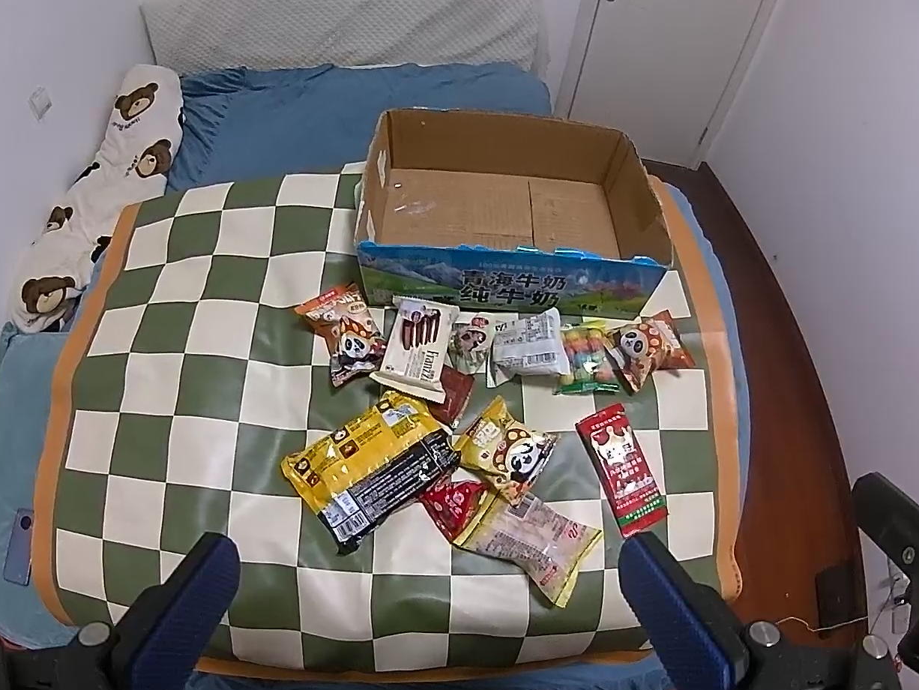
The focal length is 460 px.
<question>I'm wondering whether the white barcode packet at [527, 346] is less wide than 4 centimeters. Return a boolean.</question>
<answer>False</answer>
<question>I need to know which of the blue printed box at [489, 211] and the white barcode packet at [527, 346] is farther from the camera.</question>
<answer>blue printed box</answer>
